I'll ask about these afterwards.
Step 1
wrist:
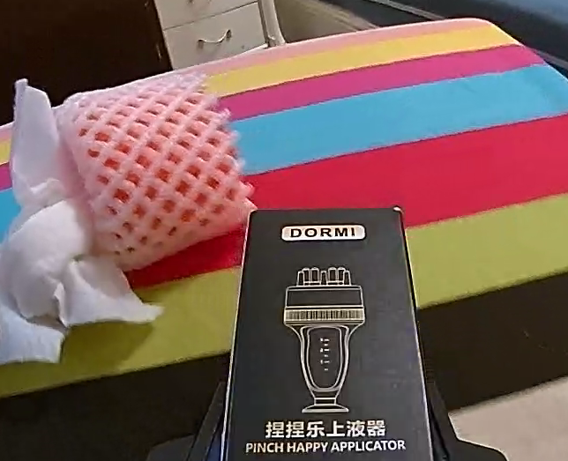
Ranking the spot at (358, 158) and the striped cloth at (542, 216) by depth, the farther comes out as the spot at (358, 158).
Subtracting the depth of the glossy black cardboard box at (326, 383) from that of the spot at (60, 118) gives twelve centimetres.
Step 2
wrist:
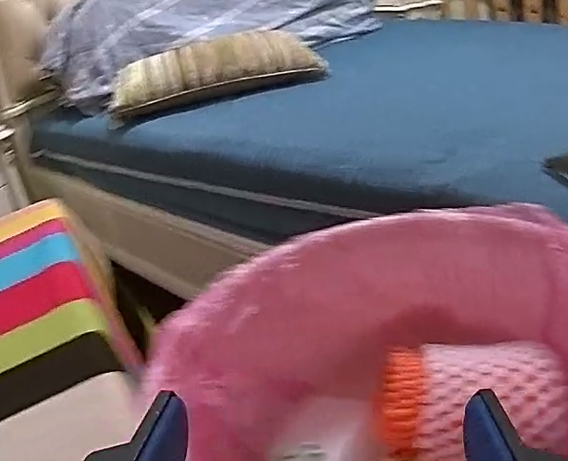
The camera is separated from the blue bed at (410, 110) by one hundred one centimetres.
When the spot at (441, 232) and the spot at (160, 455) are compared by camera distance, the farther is the spot at (441, 232).
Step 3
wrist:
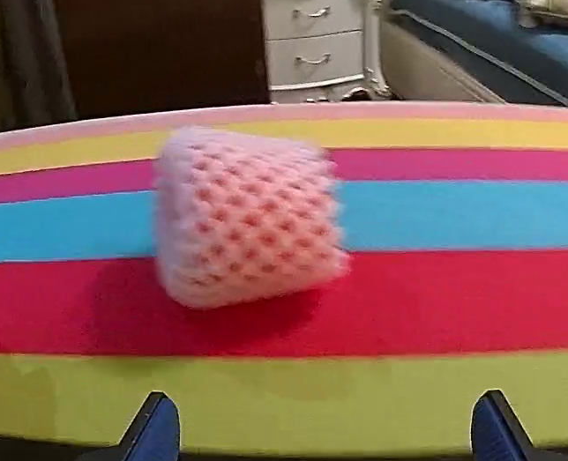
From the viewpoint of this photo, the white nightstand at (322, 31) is one hundred fifty-three centimetres away.
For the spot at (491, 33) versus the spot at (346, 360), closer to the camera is the spot at (346, 360).
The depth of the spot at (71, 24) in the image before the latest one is one hundred fifty-seven centimetres.
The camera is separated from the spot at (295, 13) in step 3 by one hundred forty-eight centimetres.
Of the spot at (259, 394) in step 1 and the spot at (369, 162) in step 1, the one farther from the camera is the spot at (369, 162) in step 1.
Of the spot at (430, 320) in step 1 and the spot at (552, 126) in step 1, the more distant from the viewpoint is the spot at (552, 126) in step 1.
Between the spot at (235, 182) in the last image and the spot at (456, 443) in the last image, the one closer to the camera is the spot at (456, 443) in the last image.
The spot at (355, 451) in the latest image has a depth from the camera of seventeen centimetres.
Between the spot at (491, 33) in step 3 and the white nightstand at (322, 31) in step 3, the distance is fifty-two centimetres.
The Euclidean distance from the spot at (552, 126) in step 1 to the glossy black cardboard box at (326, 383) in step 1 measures twenty-three centimetres.
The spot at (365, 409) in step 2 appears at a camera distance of thirty-one centimetres.
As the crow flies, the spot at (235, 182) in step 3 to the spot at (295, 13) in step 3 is one hundred forty-two centimetres.
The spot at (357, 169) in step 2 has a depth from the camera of eighty-one centimetres.
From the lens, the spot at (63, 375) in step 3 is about twenty-one centimetres away.
